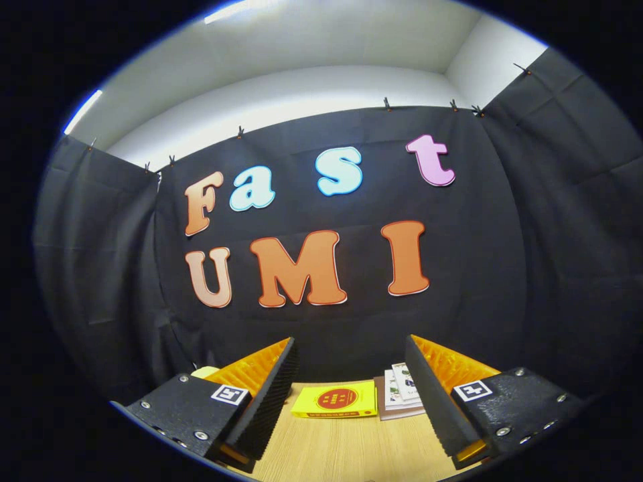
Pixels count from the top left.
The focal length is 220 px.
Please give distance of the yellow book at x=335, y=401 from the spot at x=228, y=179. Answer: Close to 116 cm.
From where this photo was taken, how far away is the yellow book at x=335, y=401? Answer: Around 49 cm.
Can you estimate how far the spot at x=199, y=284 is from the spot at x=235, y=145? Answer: Around 87 cm, point to point.
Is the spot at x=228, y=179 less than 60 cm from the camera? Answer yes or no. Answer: no
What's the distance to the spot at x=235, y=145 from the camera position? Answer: Approximately 106 cm.
